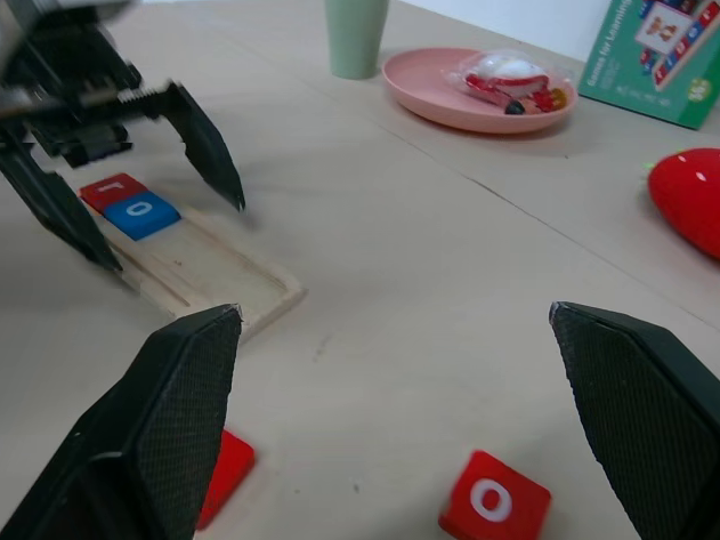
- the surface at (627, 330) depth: 7.7 centimetres
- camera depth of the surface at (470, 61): 47.0 centimetres
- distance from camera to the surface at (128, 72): 21.0 centimetres
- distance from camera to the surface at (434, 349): 20.8 centimetres
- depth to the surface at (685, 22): 43.1 centimetres
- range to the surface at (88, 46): 19.4 centimetres
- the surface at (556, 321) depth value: 10.2 centimetres
